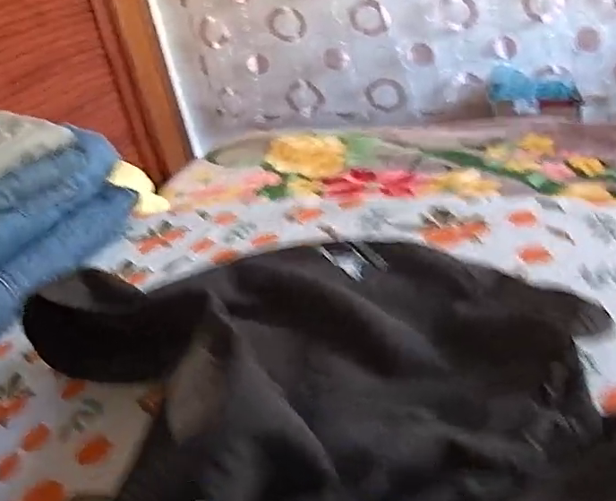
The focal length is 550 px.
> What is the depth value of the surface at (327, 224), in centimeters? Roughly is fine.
The camera is separated from the surface at (327, 224) by 42 centimeters.
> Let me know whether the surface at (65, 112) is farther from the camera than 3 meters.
No
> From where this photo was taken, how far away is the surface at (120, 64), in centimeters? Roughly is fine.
The camera is separated from the surface at (120, 64) by 130 centimeters.
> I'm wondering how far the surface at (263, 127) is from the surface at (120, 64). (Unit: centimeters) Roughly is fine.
In the real scene, the surface at (120, 64) and the surface at (263, 127) are separated by 102 centimeters, point to point.
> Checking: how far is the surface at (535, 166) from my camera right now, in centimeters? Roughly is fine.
From the viewpoint of this photo, the surface at (535, 166) is 108 centimeters away.
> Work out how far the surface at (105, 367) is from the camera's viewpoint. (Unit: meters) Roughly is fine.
Along the camera's viewing axis, the surface at (105, 367) is 0.31 meters out.
